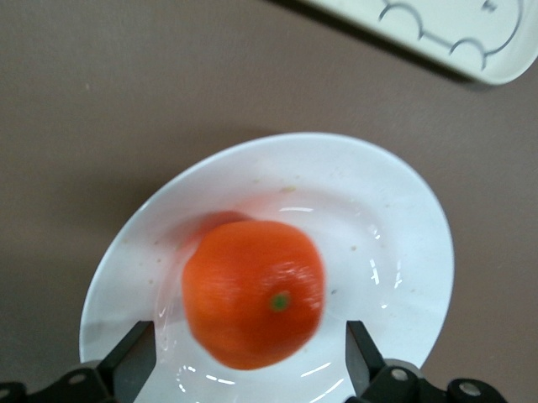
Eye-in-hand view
wrist view, fingers at the orange, up or down?
=> up
Say whether the white plate at pixel 374,220 is less than 8in from the pincer tips.
=> yes
How far must the arm move sideways so the gripper is aligned with the orange in inches?
=> right: 0.1
depth from camera for the orange
(in inches) Leave out the unit.
=> 5.6
